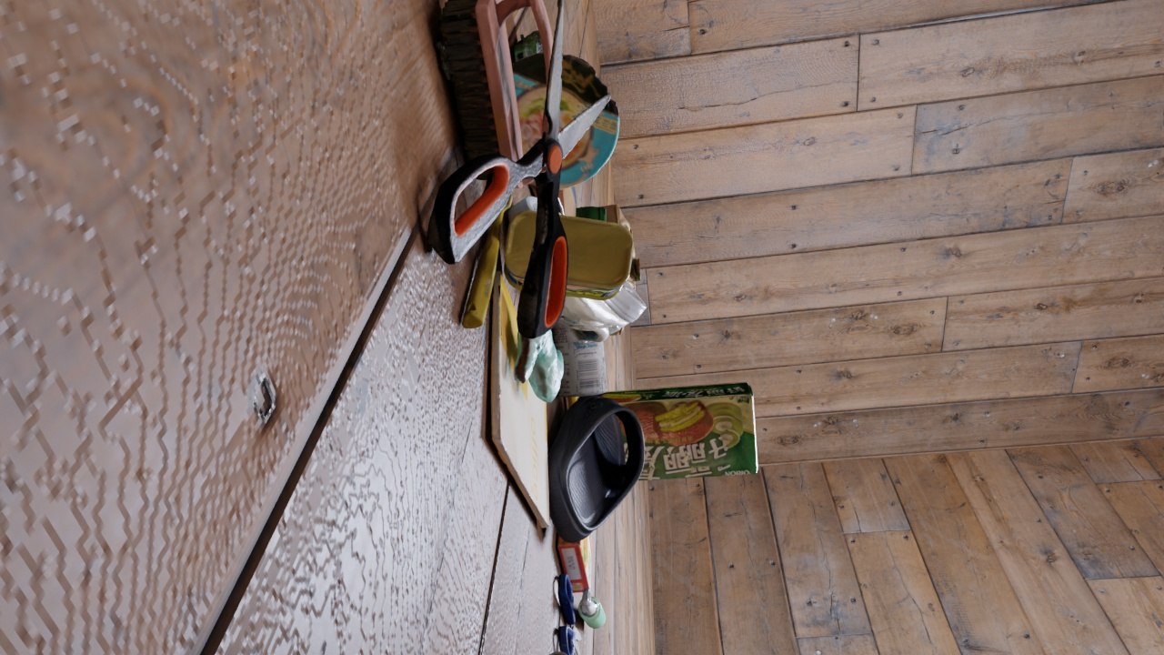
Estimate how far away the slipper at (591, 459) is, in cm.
89.2
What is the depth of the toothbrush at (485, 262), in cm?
61.1
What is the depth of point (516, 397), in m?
0.697
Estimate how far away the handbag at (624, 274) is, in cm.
131.6
